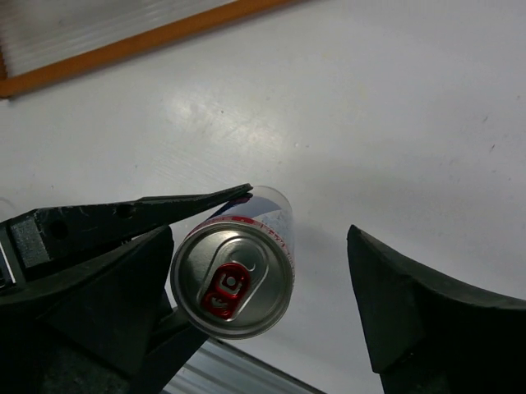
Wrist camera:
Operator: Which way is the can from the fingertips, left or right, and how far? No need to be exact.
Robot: 1 centimeter left.
